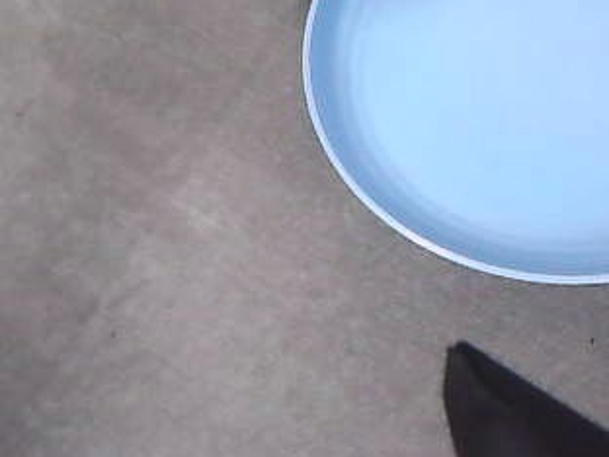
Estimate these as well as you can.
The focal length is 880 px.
pixel <141, 40> depth from viewpoint:
0.42 meters.
camera-to-pixel <352, 192> distance:
0.38 meters.
pixel <324, 6> distance from viewpoint:
0.38 meters.
depth of pixel <596, 2>:
0.38 meters.
dist pixel <352, 192> to pixel <405, 18>:
0.08 meters.
distance from camera to pixel <406, 379>:
0.35 meters.
pixel <405, 18> depth estimate:
0.39 meters.
pixel <526, 323> distance from lens:
0.35 meters.
